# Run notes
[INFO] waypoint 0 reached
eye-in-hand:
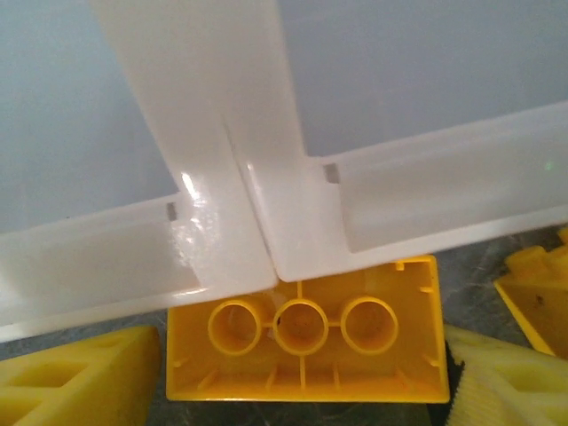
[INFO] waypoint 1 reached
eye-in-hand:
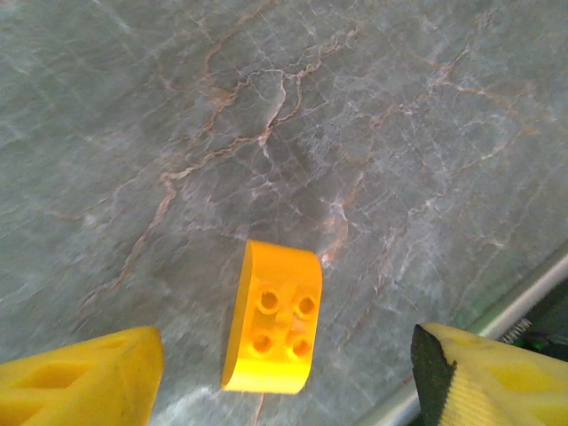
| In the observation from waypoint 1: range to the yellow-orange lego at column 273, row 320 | 13.7 cm |
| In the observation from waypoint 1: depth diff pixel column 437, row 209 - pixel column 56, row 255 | 6.5 cm |
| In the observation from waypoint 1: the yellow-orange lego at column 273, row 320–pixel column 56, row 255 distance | 8.7 cm |
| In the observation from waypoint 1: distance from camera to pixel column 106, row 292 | 13.7 cm |
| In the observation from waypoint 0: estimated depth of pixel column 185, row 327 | 8.9 cm |
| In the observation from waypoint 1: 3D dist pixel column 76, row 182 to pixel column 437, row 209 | 18.1 cm |
